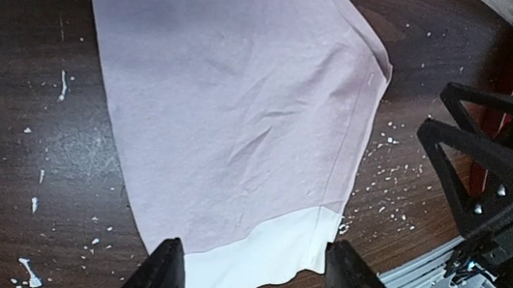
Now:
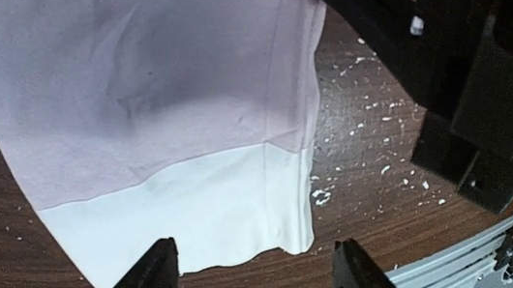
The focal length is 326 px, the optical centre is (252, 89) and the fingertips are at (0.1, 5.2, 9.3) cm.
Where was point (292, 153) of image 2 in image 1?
[337, 213]
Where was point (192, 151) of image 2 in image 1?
[276, 213]
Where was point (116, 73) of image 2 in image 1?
[242, 167]
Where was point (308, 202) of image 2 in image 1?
[336, 236]
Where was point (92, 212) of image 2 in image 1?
[206, 258]
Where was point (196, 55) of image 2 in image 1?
[292, 156]
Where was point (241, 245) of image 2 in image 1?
[287, 271]
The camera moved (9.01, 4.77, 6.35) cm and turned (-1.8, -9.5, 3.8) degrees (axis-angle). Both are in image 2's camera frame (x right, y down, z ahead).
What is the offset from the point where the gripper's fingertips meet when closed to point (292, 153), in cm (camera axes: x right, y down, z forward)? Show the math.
In image 1: (337, 213)
Lens distortion: too large to triangulate
Depth by eye ~ 16.7 cm
Right of the camera = (x - centre x) * depth / focal length = (292 - 252) * 16.7 / 326 = 2.0 cm
Down from the camera = (y - centre y) * depth / focal length = (153 - 89) * 16.7 / 326 = 3.3 cm
Offset = (right, down, depth) - fingertips = (2.0, 3.3, 16.7) - (0.1, 5.2, 9.3) = (1.9, -1.9, 7.4) cm
Is that point where the fingertips would close? no
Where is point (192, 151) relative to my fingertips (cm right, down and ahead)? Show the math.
In image 1: (276, 213)
Lens distortion: small
Corrected for the turn = (276, 213) rotated by (1.8, 9.5, -3.8) degrees = (339, 201)
Shift in x = 339 - 192 = 147 px
Pixels from centre = 339 - 252 = 87 px
Depth = (focal length * move right - pixels from centre * move ahead) / shift = (326 * 9.01 - 87 * 6.35) / 147 = (2937.26 - 552.45) / 147 = 2384.81 / 147 = 16.2 cm
Right of the camera = (x - centre x) * depth / focal length = (192 - 252) * 16.2 / 326 = -3.0 cm
Down from the camera = (y - centre y) * depth / focal length = (151 - 89) * 16.2 / 326 = 3.1 cm
Offset = (right, down, depth) - fingertips = (-3.0, 3.1, 16.2) - (0.1, 5.2, 9.3) = (-3.1, -2.1, 6.9) cm
Is that point where the fingertips would close? no
